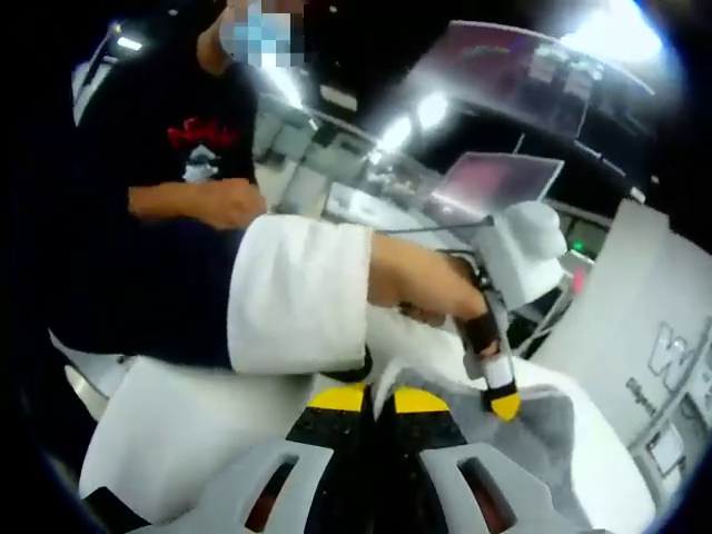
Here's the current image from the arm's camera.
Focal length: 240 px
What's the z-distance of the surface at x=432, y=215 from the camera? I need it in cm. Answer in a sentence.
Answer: Seen from the camera, the surface at x=432, y=215 lies at a depth of 53.2 centimeters.
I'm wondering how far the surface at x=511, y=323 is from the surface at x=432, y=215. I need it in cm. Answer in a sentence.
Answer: The distance from the surface at x=432, y=215 to the surface at x=511, y=323 is 218.4 centimeters.
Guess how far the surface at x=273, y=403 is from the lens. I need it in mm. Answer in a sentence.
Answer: From where the picture was taken, the surface at x=273, y=403 is about 148 millimeters away.
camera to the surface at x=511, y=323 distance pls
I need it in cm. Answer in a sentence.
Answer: The camera is separated from the surface at x=511, y=323 by 214.3 centimeters.
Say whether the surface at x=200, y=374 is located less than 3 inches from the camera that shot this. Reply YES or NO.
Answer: NO
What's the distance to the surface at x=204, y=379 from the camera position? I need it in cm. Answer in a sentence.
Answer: The estimated depth of the surface at x=204, y=379 from the camera is 12.8 centimeters.
